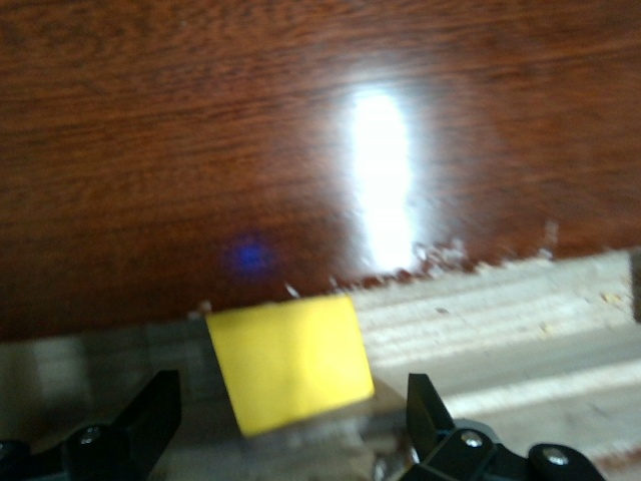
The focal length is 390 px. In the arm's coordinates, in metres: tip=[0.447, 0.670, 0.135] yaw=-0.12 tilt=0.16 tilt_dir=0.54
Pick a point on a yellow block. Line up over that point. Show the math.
Yellow block: at (292, 358)
Going straight down, the gripper lands at: (297, 383)
Offset right in the image ~ -0.003 m
Offset up in the image ~ 0.017 m
Image right, in the arm's axes = (cos(yaw), sin(yaw)) = (cos(-0.12), sin(-0.12)) = (0.993, -0.120)
Image up, in the arm's axes = (-sin(yaw), cos(yaw)) = (0.120, 0.993)
Move = offset right * image right + offset up * image up = -0.003 * (0.993, -0.120) + 0.017 * (0.120, 0.993) = (-0.001, 0.017) m
Goal = tip + move = (0.447, 0.670) + (-0.001, 0.017) = (0.446, 0.687) m
Length of the move = sqrt((-0.001)**2 + 0.017**2) = 0.017 m
Already lined up (within 0.02 m)? 0.017 < 0.02, so yes
